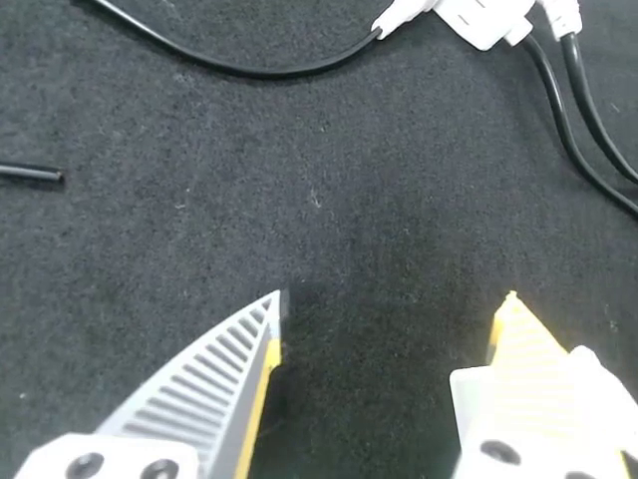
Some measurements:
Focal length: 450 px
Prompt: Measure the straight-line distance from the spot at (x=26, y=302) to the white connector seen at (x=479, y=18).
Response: 221 mm

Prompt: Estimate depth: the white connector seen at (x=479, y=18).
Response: 215 mm

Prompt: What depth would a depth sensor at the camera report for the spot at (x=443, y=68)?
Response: 221 mm

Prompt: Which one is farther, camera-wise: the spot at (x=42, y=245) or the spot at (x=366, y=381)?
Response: the spot at (x=366, y=381)

